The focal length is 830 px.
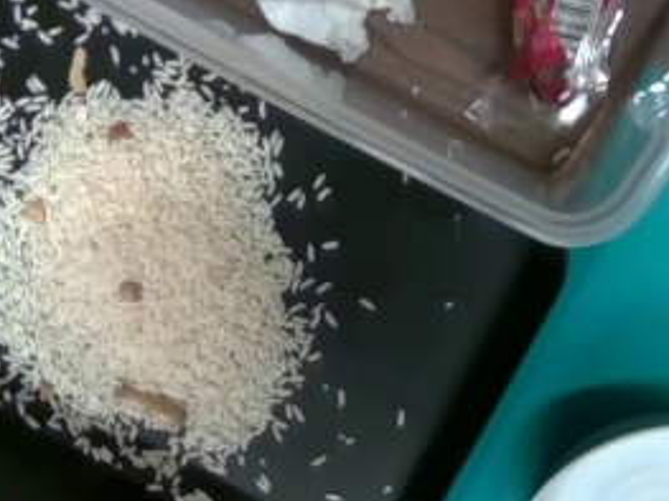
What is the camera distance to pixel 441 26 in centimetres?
28.7

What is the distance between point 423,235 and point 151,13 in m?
0.128

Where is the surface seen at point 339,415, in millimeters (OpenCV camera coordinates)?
(3, 64, 317)

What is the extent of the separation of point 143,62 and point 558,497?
0.222 m

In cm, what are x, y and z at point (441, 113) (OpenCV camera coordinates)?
(3.8, -4.9, 29.2)

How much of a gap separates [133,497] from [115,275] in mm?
91

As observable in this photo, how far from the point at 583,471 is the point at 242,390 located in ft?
0.433

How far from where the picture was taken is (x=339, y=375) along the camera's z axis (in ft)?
1.033

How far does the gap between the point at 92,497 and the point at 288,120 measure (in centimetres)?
17.0

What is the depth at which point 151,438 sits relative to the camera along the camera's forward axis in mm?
335

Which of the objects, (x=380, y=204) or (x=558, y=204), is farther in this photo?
(x=380, y=204)

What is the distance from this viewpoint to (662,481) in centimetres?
29.1

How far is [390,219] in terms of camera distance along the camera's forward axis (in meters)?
0.304

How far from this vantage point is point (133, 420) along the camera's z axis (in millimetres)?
336

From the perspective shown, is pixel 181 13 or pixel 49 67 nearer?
pixel 181 13

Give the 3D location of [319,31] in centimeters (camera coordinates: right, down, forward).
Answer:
(-0.4, -7.4, 28.2)

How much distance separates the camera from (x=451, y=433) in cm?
30.7

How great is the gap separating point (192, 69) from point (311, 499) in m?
0.171

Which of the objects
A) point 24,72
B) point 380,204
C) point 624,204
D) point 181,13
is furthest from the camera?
point 24,72

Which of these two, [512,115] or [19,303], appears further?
[19,303]

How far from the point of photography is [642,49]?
273 mm

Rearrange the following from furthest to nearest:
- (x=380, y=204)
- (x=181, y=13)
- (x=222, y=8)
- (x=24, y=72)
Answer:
(x=24, y=72)
(x=380, y=204)
(x=222, y=8)
(x=181, y=13)

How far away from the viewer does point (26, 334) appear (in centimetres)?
34.0
